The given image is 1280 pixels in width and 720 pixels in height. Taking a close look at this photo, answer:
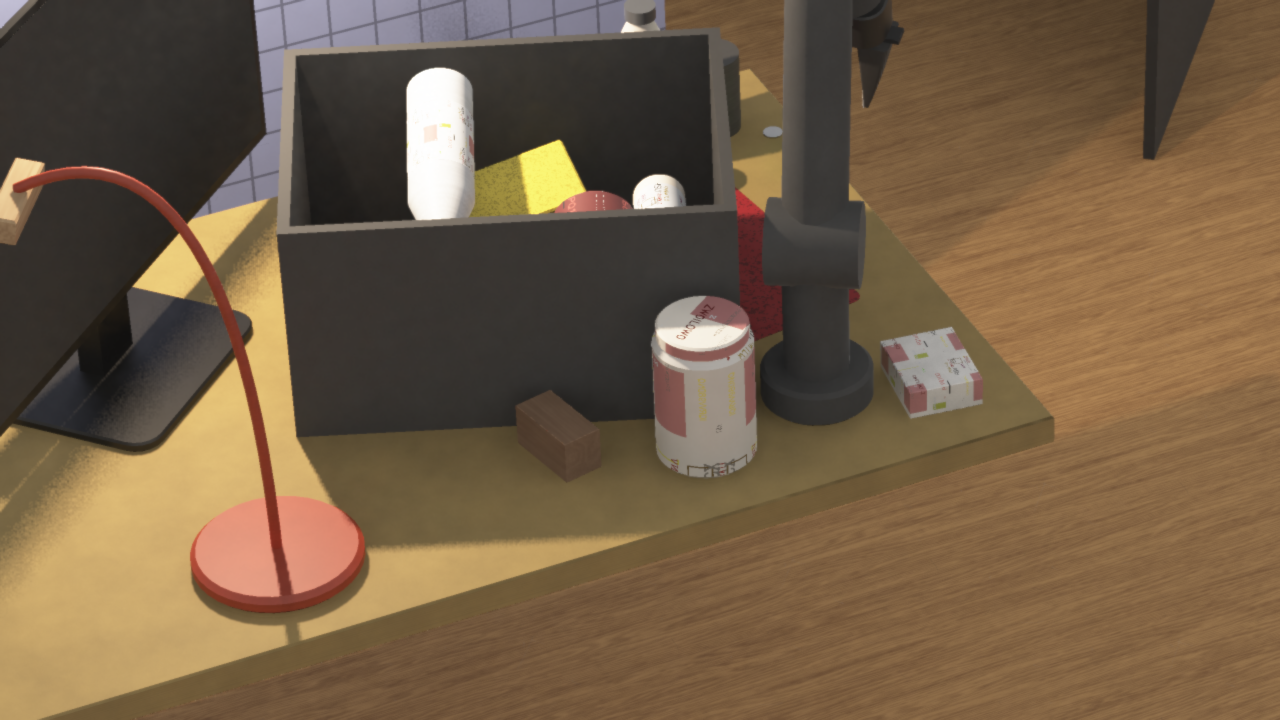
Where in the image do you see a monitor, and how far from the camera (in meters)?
(99, 238), 4.338 meters

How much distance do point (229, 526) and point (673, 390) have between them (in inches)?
15.84

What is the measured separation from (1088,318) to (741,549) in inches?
22.63

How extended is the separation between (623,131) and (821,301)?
337 millimetres

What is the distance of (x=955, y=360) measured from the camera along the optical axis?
4.367m

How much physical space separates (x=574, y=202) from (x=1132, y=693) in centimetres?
101.0

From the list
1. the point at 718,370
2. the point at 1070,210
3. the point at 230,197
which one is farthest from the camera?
the point at 1070,210

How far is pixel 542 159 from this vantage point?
175.83 inches

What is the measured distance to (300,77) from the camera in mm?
4477

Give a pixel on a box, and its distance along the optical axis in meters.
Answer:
[931, 372], 4.354 meters

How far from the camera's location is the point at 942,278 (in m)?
5.658

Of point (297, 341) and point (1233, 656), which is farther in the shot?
point (1233, 656)

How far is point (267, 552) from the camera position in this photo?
13.765ft

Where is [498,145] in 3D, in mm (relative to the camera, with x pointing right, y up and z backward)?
(-131, 199, -4529)

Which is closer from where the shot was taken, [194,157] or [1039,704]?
[194,157]

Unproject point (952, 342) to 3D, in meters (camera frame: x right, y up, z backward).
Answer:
(0.281, 0.016, -4.390)

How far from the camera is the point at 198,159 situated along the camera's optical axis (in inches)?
176.83

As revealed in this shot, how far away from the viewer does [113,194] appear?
4346 millimetres

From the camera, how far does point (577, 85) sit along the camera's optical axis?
4494 millimetres
